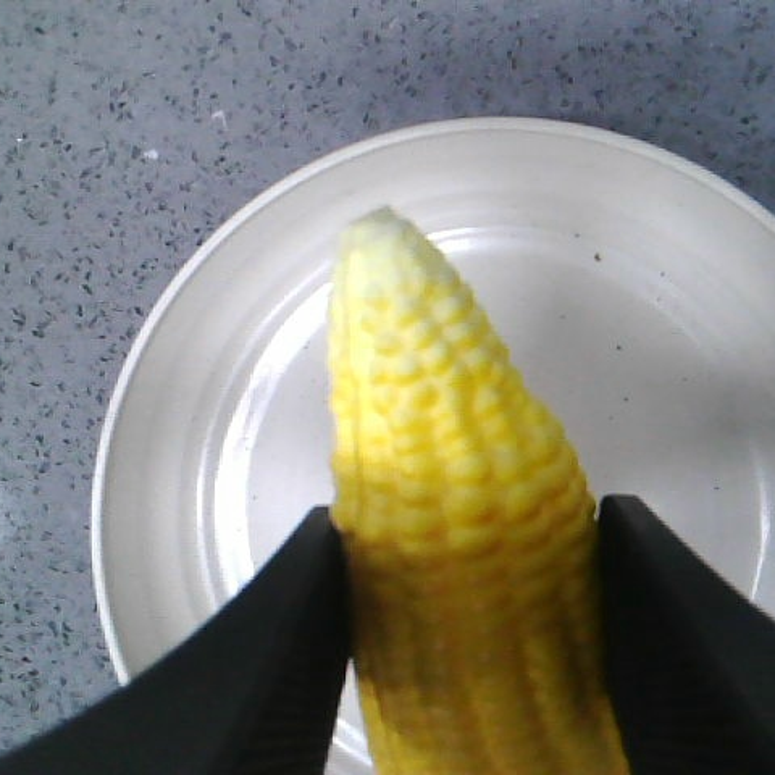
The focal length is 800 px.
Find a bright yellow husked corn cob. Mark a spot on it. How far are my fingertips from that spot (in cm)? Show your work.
Where the fingertips would meet: pixel (475, 555), depth: about 12.0 cm
Bright yellow husked corn cob: pixel (464, 509), depth: about 11.0 cm
Ahead = object depth - fingertip depth = 11.0 - 12.0 = -1.0 cm
Right of the fingertips: about -0.2 cm
Down from the fingertips: about -0.9 cm
Total distance = sqrt(ahead^2 + right^2 + down^2) = sqrt((-1.0)^2 + (-0.2)^2 + (-0.9)^2) = 1.4 cm
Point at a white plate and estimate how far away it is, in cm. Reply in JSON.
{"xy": [719, 380], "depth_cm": 20.3}
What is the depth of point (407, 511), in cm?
11.2
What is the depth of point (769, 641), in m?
0.080
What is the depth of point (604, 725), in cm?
12.0
